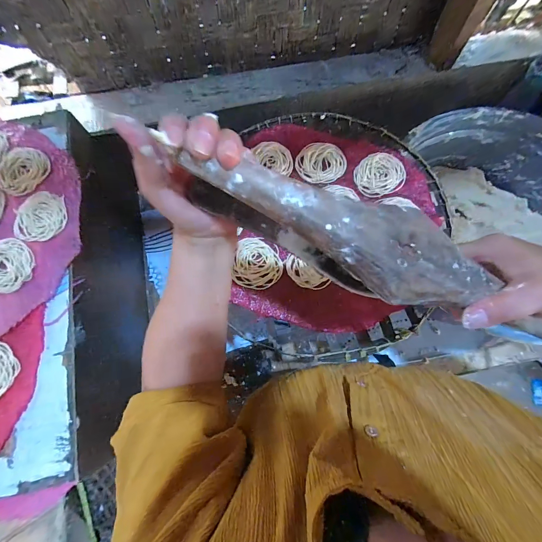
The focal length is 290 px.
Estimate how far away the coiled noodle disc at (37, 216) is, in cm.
39.6
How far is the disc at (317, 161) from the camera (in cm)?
45.3
